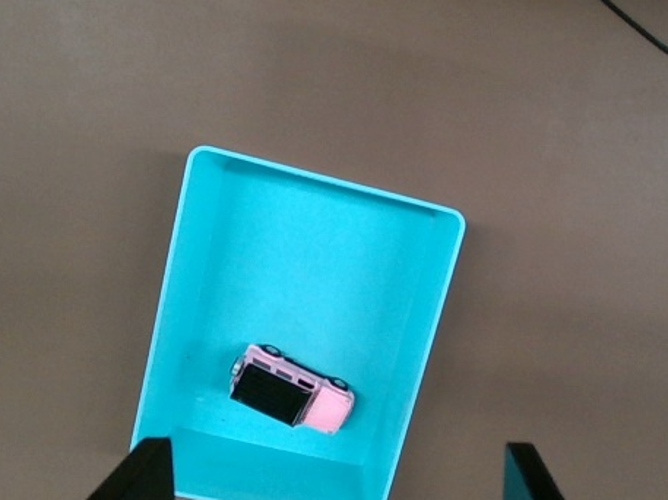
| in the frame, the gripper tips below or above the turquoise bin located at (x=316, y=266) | below |
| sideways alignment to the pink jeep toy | 9 cm to the left |
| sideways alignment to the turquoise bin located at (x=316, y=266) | 5 cm to the left |
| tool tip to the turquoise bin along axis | 43 cm |
